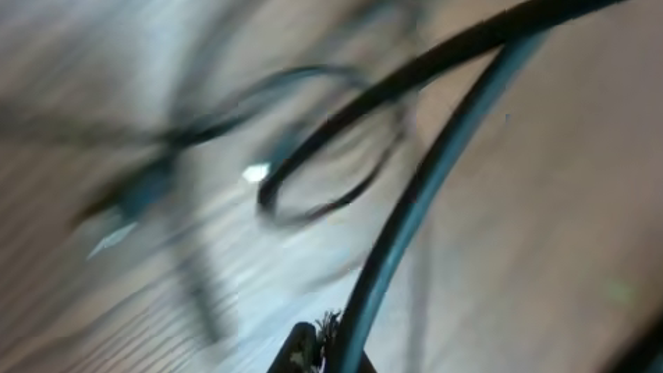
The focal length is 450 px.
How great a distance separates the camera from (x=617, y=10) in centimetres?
30.3

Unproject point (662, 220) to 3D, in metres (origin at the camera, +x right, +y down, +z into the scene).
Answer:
(0.291, 0.030, 0.396)

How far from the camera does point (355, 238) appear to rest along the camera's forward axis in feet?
0.825

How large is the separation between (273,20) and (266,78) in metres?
0.026

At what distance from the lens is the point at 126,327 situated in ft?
0.675

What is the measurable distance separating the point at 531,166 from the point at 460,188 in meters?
0.062

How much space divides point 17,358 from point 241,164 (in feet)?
0.410

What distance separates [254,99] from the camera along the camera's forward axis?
20.6cm

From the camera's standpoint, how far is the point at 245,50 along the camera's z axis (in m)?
0.199

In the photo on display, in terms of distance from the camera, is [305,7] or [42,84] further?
[305,7]

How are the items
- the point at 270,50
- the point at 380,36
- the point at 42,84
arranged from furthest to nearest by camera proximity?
1. the point at 380,36
2. the point at 270,50
3. the point at 42,84

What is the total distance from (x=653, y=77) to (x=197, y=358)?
1.220 ft

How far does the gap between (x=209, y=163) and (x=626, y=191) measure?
0.330 metres

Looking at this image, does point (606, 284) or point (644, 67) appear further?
point (606, 284)

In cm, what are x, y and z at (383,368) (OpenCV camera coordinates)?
(3.3, 11.5, 28.6)

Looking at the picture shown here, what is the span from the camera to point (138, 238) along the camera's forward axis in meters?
0.199

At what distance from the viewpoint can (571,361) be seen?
0.386 m

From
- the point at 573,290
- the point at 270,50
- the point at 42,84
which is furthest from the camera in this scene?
the point at 573,290

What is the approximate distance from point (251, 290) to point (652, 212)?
354 mm

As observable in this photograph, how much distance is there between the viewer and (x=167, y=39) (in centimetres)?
18.4

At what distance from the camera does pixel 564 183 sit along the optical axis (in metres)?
0.323

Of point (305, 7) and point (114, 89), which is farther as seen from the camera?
point (305, 7)

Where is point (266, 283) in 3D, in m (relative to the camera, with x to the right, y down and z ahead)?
(-0.033, 0.050, 0.233)
